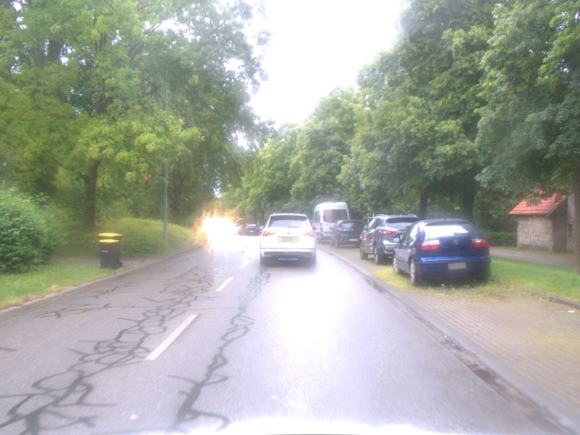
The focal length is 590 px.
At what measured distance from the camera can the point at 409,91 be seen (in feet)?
90.2

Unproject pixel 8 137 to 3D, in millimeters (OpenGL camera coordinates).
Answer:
(-9480, 2556, -20040)

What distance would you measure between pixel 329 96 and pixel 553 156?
43.2 metres

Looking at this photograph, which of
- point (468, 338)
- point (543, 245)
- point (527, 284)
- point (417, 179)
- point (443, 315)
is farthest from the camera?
point (543, 245)

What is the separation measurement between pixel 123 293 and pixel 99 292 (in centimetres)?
66

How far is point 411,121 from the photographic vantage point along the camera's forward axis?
84.3ft

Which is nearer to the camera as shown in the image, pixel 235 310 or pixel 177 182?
pixel 235 310

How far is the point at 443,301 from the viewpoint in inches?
410

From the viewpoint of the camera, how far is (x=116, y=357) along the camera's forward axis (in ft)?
21.5

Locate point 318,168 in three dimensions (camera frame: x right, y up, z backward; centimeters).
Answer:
(294, 489, -6072)

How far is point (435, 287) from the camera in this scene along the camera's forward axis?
1233 centimetres

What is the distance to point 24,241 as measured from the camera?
48.6 ft

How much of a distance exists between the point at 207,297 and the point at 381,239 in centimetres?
918

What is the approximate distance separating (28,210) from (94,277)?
7.57 feet

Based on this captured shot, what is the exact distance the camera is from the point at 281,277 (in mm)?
14904

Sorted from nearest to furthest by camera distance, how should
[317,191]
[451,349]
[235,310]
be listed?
[451,349] < [235,310] < [317,191]

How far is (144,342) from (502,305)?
594cm

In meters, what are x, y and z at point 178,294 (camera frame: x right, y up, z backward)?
(-2.20, -1.46, -11.66)

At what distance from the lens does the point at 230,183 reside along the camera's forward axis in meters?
45.0

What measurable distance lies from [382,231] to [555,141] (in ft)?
19.1

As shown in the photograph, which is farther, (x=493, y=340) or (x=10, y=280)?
(x=10, y=280)

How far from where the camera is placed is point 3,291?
11391mm

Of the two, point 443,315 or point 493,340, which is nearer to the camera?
point 493,340
